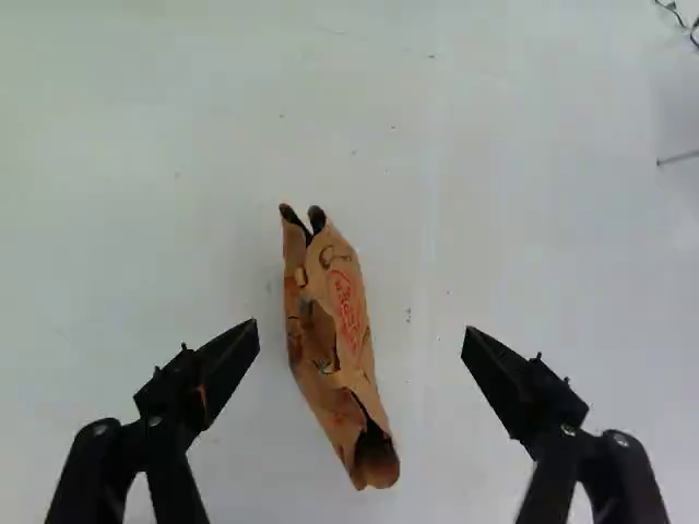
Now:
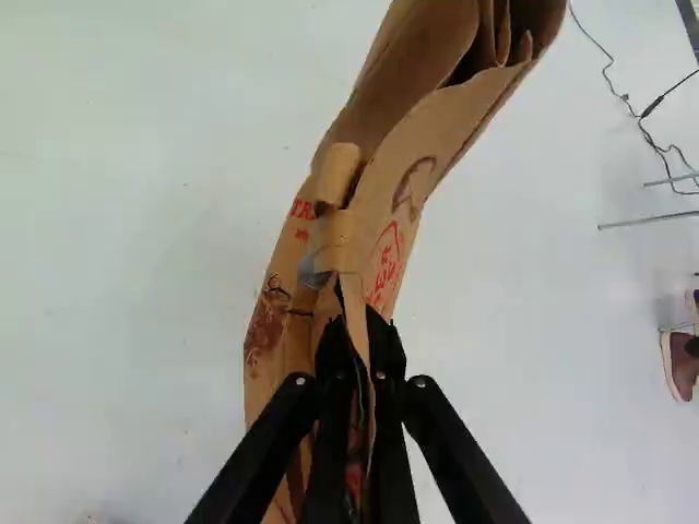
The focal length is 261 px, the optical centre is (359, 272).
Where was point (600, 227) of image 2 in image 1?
[658, 163]
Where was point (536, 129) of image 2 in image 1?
[574, 51]
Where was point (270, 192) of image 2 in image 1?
[269, 165]
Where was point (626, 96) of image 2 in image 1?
[672, 5]
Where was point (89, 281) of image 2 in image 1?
[91, 286]
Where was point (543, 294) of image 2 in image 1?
[597, 248]
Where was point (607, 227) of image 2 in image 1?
[667, 162]
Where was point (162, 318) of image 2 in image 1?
[173, 318]
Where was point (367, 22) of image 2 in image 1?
out of view
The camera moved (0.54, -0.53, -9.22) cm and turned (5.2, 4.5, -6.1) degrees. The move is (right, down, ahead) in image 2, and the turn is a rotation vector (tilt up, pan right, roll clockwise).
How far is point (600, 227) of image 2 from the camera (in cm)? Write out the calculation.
In image 1: (658, 163)
Lens distortion: too large to triangulate
Estimated depth ~ 112.8 cm
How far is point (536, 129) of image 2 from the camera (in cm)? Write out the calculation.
In image 1: (574, 51)
Lens distortion: too large to triangulate
Estimated depth ~ 113.9 cm
